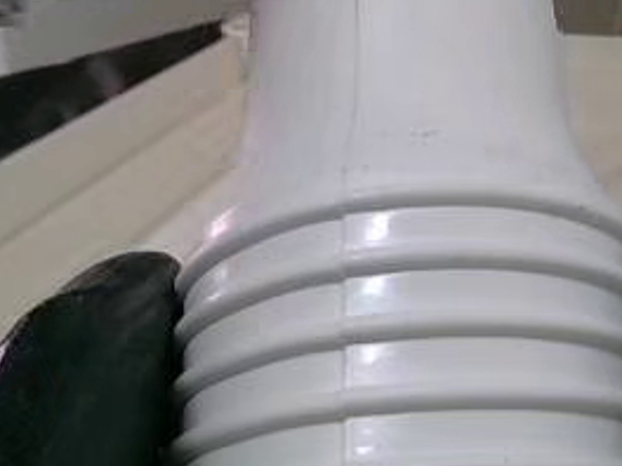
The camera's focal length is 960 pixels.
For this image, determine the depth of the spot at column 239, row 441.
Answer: 7.4 centimetres
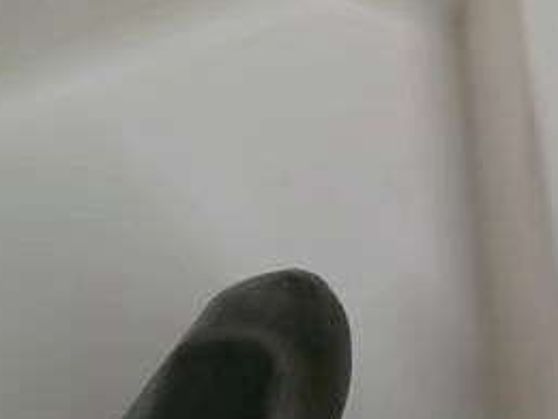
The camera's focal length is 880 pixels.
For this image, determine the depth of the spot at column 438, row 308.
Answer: 13.7 centimetres
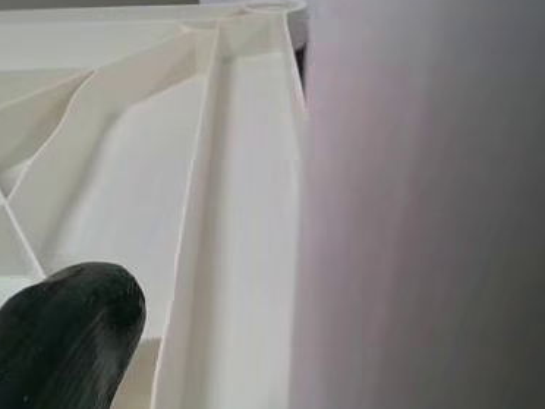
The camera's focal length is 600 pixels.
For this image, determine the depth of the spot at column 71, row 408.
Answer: 6.9 centimetres
